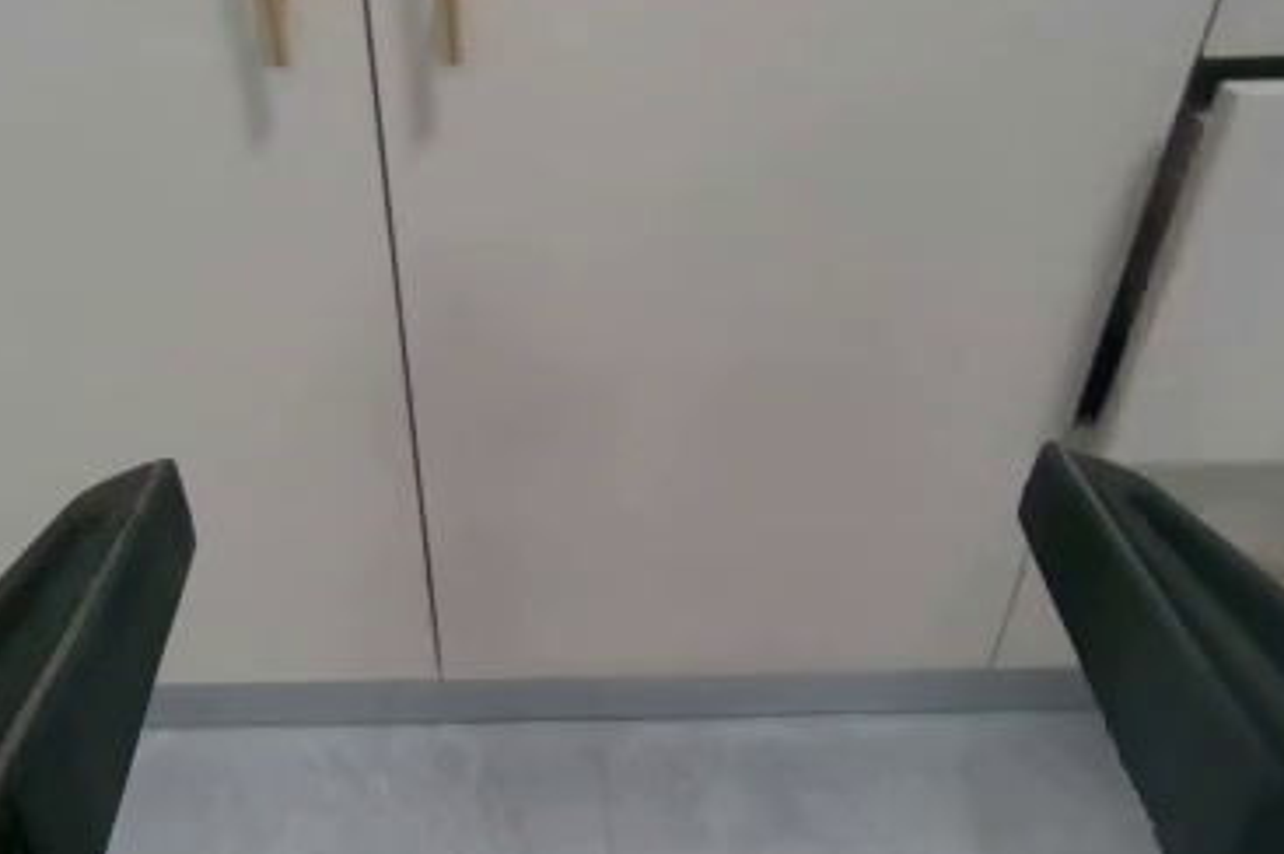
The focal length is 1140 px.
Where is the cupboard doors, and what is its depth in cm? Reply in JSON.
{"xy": [568, 215], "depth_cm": 62.1}
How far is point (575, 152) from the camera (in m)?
0.597
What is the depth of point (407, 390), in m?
0.694
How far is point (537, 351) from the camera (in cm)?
67.7
